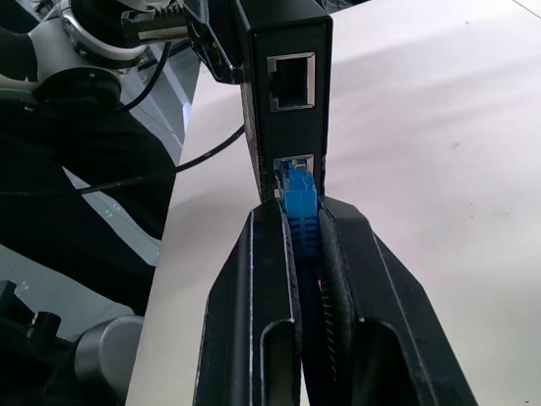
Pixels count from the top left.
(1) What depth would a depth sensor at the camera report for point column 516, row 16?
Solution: 0.375 metres
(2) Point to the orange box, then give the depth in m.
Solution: not in frame
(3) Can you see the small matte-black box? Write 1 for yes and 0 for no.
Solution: 1
